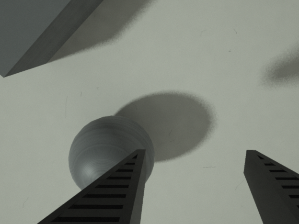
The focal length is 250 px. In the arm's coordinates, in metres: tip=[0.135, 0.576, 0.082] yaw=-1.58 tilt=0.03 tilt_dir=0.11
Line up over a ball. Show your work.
Ball: at (106, 148)
Going straight down, the gripper lands at: (186, 108)
Offset right in the picture ≈ -0.048 m
Offset up in the picture ≈ -0.007 m
Picture right, in the arm's axes = (cos(yaw), sin(yaw)) = (cos(-1.58), sin(-1.58)) = (-0.009, -1.000)
Picture up, in the arm's axes = (-sin(yaw), cos(yaw)) = (1.000, -0.009)
Move = offset right × picture right + offset up × picture up = -0.048 × (-0.009, -1.000) + (-0.007) × (1.000, -0.009) = (-0.007, 0.048) m
New position = tip + move = (0.135, 0.576) + (-0.007, 0.048) = (0.128, 0.624) m
Length of the move = √((-0.007)² + 0.048²) = 0.049 m
Lined up before the move (within 0.02 m)? 0.049 ≥ 0.02, so no
